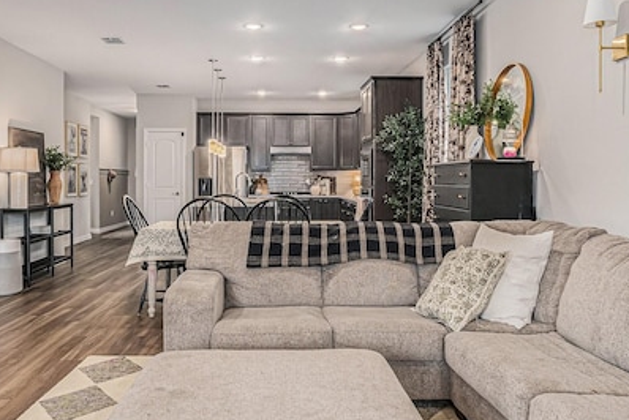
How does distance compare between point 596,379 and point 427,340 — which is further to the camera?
point 427,340

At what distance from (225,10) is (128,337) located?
294 cm

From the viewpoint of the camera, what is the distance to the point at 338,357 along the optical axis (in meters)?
2.33

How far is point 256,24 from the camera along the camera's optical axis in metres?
5.33

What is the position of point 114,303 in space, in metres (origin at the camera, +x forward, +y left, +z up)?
(5.17, 1.91, -0.89)

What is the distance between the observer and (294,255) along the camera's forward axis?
339 centimetres

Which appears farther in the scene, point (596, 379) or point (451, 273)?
point (451, 273)

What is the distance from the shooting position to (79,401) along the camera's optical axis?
293 centimetres

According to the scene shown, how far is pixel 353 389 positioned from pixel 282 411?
0.31 m

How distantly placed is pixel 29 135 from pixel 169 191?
361 centimetres

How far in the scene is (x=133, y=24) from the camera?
5241 millimetres

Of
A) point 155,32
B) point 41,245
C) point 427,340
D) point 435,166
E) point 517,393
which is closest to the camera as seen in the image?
point 517,393

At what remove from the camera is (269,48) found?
6339mm

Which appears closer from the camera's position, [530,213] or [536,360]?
[536,360]

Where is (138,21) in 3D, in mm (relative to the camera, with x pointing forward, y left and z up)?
(5132, 1736, 1860)

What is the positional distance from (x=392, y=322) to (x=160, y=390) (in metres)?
1.33

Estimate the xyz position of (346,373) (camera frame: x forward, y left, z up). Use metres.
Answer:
(2.13, -0.12, -0.62)

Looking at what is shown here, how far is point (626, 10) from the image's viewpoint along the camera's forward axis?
283cm

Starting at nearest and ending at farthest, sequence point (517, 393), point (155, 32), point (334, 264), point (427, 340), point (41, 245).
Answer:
1. point (517, 393)
2. point (427, 340)
3. point (334, 264)
4. point (155, 32)
5. point (41, 245)

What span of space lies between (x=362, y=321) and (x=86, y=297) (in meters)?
3.63

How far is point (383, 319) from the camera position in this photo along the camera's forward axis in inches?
114

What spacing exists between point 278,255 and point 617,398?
1944mm

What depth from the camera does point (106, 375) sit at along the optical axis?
3312mm
